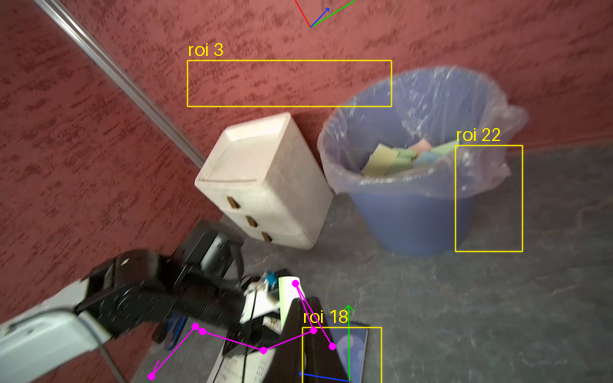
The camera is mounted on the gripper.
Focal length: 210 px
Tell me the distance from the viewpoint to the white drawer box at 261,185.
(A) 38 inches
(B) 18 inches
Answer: B
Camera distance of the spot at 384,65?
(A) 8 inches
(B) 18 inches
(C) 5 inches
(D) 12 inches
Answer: B
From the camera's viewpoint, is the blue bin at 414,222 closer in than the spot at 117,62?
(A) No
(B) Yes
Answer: B
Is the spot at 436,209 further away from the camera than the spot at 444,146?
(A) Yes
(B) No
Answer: B
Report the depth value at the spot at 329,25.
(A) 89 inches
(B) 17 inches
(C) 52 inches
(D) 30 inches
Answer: B
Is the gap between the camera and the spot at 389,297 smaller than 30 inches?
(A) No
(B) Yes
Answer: B
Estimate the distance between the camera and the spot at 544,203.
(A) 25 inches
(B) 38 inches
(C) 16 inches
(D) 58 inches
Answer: C
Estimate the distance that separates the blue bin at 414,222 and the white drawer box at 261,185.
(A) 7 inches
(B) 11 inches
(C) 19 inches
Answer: B
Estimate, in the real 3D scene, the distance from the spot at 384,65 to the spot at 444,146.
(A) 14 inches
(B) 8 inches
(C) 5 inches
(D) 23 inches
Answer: B
